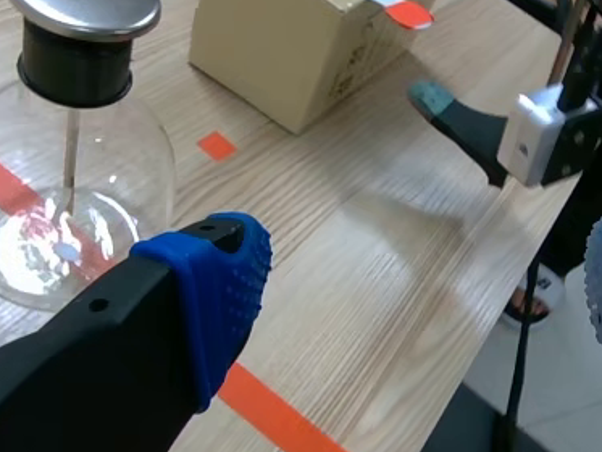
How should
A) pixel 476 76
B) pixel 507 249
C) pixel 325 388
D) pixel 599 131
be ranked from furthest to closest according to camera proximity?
pixel 476 76 > pixel 507 249 > pixel 325 388 > pixel 599 131

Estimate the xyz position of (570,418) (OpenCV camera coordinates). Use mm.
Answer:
(554, 399, 1253)

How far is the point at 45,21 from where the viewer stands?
0.696 feet

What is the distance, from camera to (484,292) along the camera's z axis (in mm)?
399

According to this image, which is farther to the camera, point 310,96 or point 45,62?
point 310,96

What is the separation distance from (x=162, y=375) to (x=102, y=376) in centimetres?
1.5

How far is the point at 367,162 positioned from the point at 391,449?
0.202 metres

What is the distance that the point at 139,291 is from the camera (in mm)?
97

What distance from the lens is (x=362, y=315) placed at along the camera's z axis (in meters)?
0.363

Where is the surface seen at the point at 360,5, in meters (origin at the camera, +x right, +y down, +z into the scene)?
(0.036, -0.133, 0.379)

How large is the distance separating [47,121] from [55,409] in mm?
193

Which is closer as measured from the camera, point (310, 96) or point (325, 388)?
point (325, 388)

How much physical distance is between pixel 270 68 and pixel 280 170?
2.64 inches

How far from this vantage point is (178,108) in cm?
42.5

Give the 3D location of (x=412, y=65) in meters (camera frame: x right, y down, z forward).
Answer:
(0.096, -0.138, 0.536)

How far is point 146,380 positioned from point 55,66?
16.8 centimetres

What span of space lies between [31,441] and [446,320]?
0.323m

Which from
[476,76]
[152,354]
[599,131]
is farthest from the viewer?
[476,76]

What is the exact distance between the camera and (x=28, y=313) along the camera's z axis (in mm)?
313

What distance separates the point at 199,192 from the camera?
1.265ft

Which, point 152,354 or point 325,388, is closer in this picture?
point 152,354

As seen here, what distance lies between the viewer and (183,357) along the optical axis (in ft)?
0.357

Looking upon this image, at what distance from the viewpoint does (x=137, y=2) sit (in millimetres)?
230
